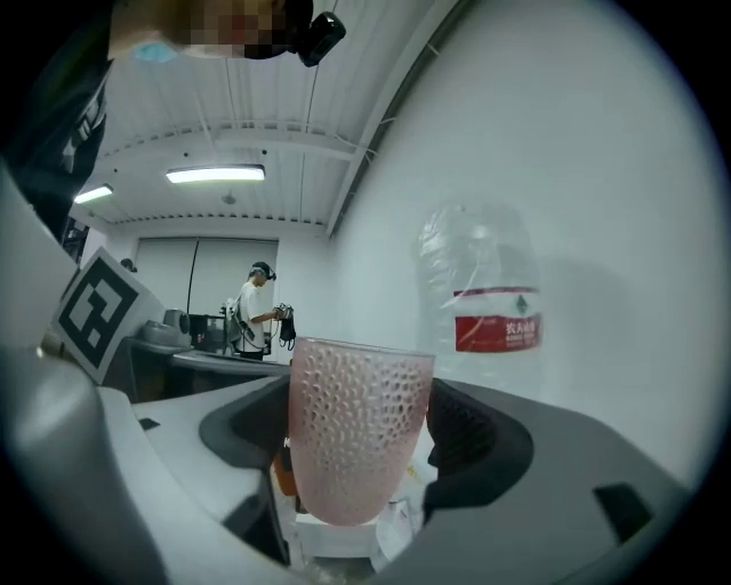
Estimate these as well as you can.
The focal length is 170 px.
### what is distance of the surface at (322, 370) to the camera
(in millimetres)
About 66 millimetres from the camera.

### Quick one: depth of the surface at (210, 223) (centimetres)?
Depth: 242.4 centimetres.

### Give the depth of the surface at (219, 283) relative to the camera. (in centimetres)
The surface at (219, 283) sits about 256.5 centimetres away.

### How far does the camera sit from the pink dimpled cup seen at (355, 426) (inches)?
The camera is 2.4 inches from the pink dimpled cup seen at (355, 426).

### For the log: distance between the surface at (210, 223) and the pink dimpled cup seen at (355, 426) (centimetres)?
Around 394.7 centimetres.

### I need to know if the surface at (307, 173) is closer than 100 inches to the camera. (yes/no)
yes

